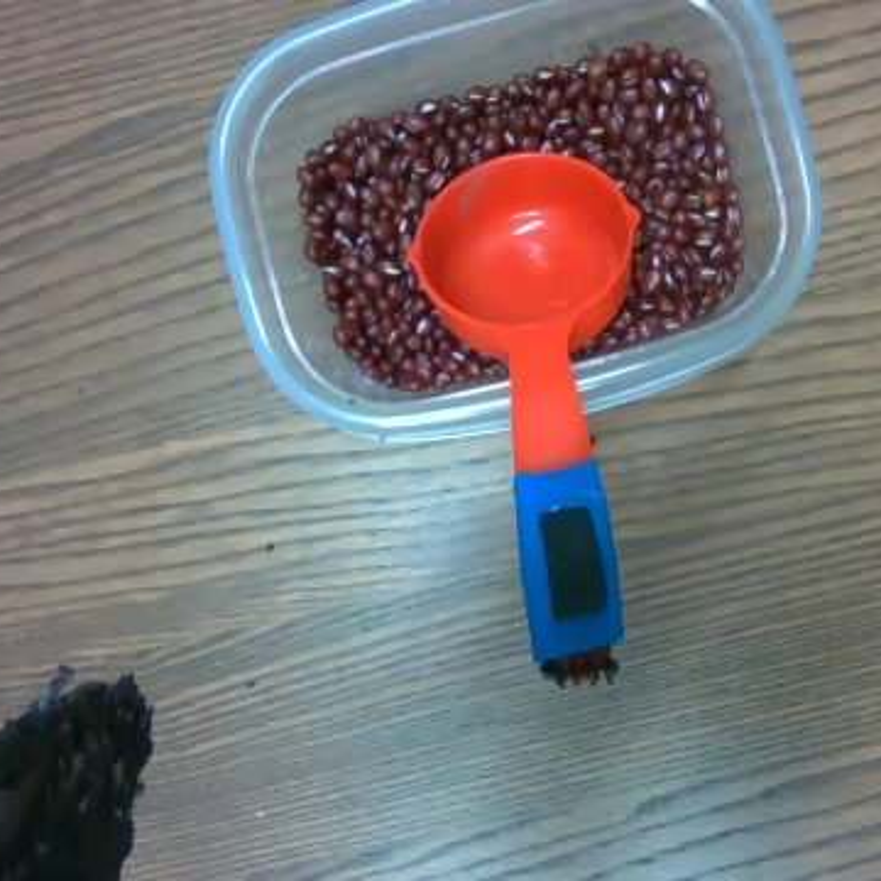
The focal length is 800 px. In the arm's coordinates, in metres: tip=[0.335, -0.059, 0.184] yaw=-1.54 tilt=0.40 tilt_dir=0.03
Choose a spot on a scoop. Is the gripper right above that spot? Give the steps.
Scoop: pixel (524, 243)
Spot straight below the gripper: (543, 570)
Gap right in the image ~ -0.006 m
Gap up in the image ~ 0.091 m
Image right, in the arm's axes = (cos(yaw), sin(yaw)) = (cos(-1.54), sin(-1.54)) = (0.031, -1.000)
Image up, in the arm's axes = (-sin(yaw), cos(yaw)) = (1.000, 0.031)
Move = gap right * image right + gap up * image up = -0.006 * (0.031, -1.000) + 0.091 * (1.000, 0.031) = (0.091, 0.009) m
Target = tip + move = (0.335, -0.059) + (0.091, 0.009) = (0.426, -0.050) m
Distance to move = sqrt(0.091**2 + 0.009**2) = 0.091 m
Lined up (within 0.02 m)? 0.091 >= 0.02, so no
